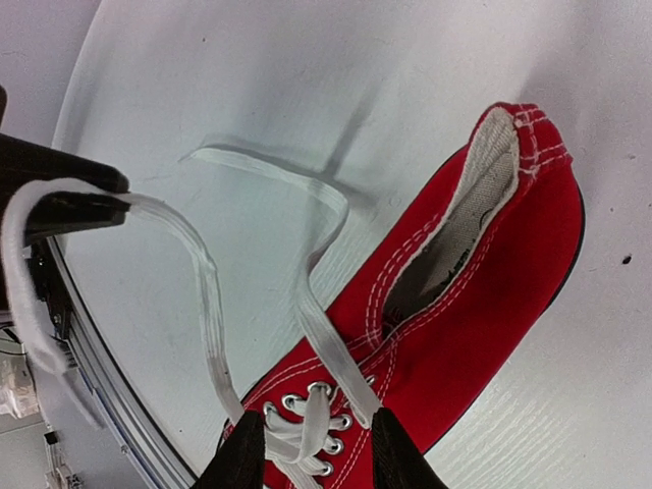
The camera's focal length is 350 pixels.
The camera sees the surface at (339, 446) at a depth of 140 mm.
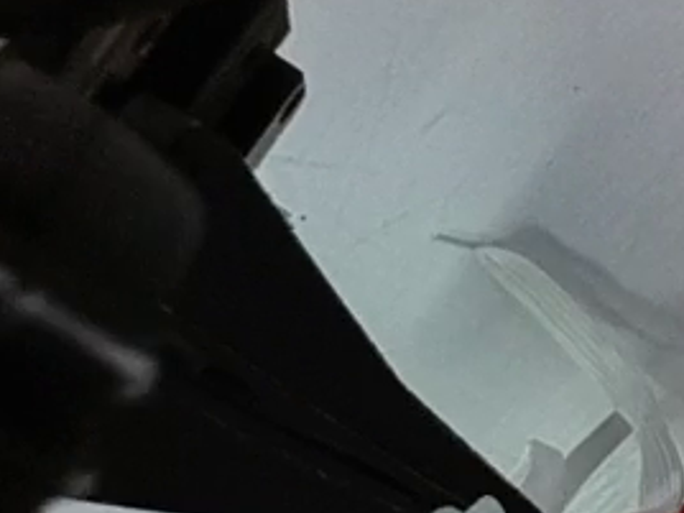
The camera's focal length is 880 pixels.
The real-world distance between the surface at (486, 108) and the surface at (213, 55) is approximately 155 mm.
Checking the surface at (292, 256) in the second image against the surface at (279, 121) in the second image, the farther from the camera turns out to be the surface at (279, 121) in the second image.
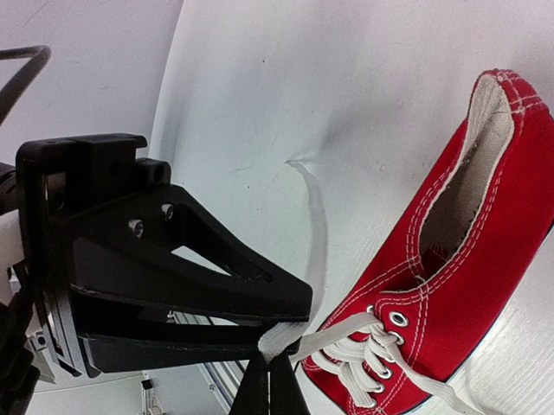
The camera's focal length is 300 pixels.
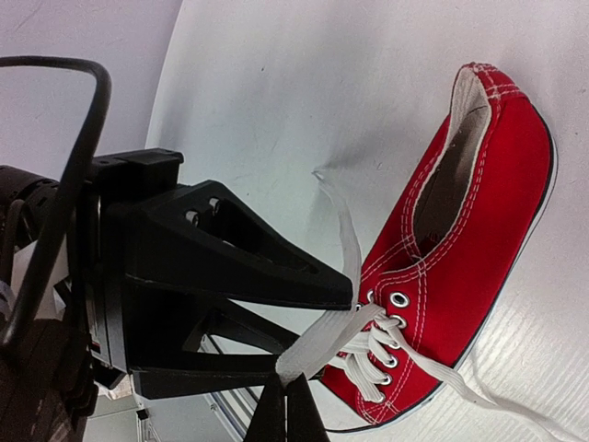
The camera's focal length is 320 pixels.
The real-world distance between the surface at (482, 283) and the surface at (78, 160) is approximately 157 mm.
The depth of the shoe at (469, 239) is 121 mm.
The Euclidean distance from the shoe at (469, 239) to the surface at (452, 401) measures 124 mm.
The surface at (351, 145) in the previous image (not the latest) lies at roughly 203 mm from the camera.
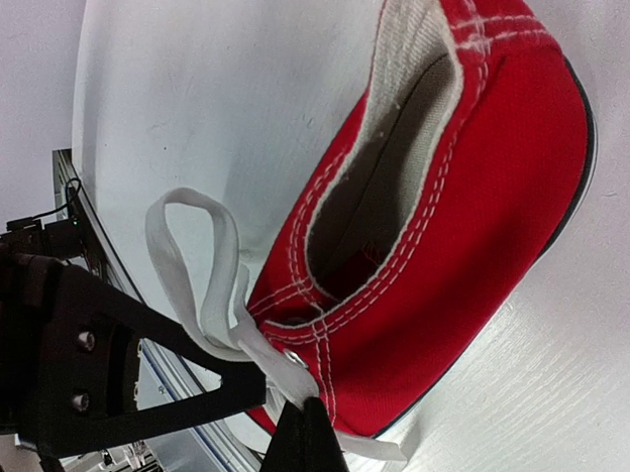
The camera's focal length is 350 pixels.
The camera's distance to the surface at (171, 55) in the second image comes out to 122 mm.
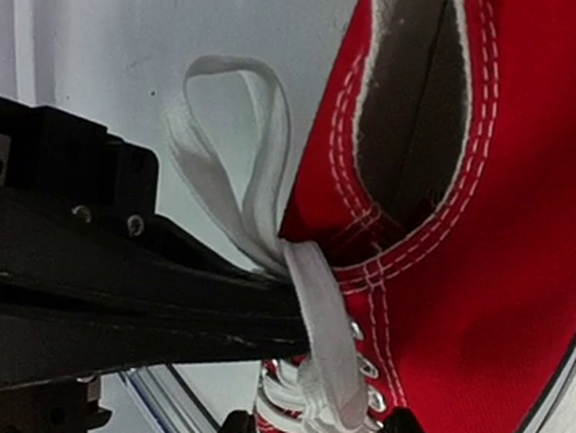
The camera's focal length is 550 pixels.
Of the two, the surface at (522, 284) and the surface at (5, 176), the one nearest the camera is the surface at (522, 284).
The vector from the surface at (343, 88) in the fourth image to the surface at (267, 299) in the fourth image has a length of 186 mm.
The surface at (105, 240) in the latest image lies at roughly 120 mm from the camera.
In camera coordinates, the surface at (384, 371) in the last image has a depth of 115 mm.
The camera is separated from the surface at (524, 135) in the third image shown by 72 mm.
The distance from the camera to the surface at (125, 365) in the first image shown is 318 mm.
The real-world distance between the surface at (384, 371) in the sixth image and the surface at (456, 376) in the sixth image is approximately 16 mm.
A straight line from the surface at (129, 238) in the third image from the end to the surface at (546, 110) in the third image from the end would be 203 mm long.
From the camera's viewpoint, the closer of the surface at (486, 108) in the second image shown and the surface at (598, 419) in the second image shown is the surface at (598, 419) in the second image shown.
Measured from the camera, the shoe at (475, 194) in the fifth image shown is 69 mm away.
